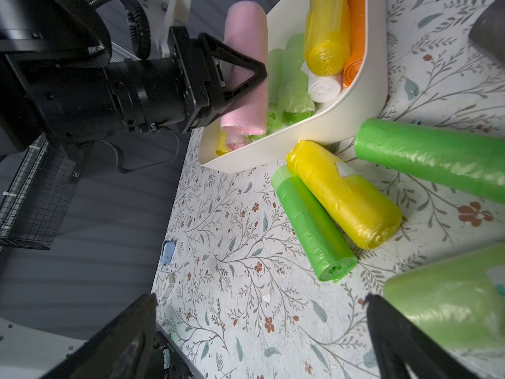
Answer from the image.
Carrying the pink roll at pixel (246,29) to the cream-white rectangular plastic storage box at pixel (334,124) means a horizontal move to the right in the frame.
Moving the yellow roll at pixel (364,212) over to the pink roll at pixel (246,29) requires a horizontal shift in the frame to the left.
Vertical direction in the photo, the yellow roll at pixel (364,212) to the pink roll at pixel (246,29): up.
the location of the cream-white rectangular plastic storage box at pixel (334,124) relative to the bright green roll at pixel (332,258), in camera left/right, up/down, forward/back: 1.2 cm to the right, 12.9 cm up and 2.9 cm forward
